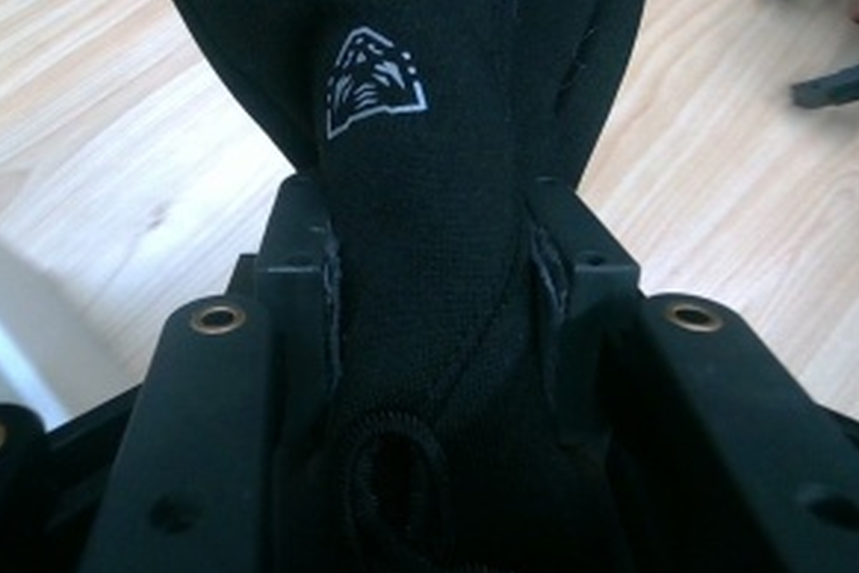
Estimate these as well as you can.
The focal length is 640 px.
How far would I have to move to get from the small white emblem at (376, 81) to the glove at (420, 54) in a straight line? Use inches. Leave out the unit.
0.3

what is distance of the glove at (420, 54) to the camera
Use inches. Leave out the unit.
3.8

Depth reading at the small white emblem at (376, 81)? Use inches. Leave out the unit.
3.8

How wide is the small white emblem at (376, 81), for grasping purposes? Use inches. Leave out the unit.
0.6

